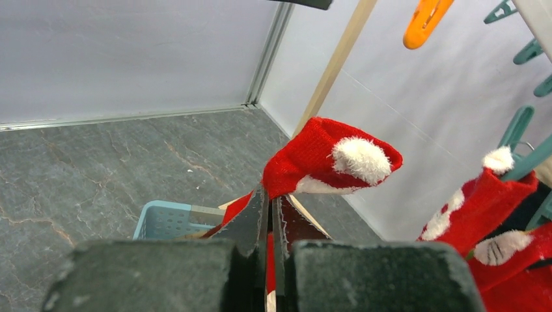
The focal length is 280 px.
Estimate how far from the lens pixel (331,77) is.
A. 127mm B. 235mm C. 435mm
C

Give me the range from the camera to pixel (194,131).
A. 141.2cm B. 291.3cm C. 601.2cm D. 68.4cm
D

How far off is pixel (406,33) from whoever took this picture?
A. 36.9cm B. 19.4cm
B

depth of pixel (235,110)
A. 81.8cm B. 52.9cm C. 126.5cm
A

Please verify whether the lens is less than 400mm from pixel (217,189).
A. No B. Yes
A

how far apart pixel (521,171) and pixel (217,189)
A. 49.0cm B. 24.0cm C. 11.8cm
A

